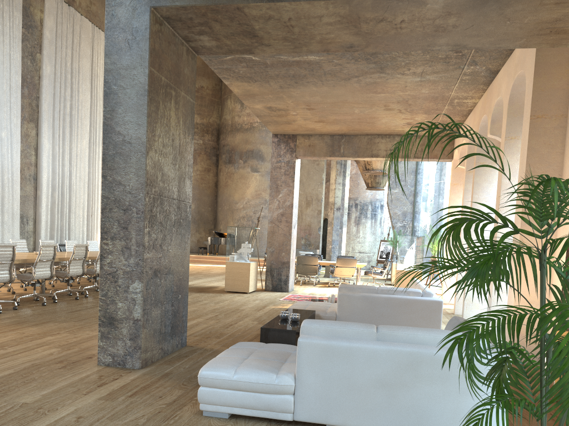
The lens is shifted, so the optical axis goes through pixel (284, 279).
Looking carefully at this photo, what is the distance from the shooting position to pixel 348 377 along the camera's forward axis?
3.22 meters

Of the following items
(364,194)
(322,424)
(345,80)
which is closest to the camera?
(322,424)

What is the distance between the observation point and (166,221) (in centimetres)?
490

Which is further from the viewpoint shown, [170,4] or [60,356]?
[60,356]

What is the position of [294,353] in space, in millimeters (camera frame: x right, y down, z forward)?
(83, 598, 3929)

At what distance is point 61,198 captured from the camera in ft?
53.8

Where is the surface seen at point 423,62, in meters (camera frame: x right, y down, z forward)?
(1.94, -3.03, 6.81)

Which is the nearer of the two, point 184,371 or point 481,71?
point 184,371

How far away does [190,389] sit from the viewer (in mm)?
4044

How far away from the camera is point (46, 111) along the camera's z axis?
15.4m

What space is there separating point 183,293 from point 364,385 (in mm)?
2844

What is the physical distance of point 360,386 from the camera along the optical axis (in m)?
3.21

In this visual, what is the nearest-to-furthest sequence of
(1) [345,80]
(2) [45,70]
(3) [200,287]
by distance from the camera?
(1) [345,80] < (3) [200,287] < (2) [45,70]

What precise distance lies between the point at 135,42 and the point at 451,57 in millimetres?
4330

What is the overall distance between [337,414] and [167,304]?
2467mm

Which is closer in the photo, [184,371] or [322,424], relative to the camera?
[322,424]

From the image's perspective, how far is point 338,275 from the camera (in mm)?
14071

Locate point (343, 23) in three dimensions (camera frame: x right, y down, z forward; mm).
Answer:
(536, -2320, 4419)

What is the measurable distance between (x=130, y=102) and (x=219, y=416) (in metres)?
2.89

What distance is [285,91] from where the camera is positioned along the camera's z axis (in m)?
8.44

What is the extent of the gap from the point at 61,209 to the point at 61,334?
1194 centimetres

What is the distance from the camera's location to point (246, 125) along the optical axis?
84.1 ft

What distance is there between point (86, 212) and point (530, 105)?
16027mm
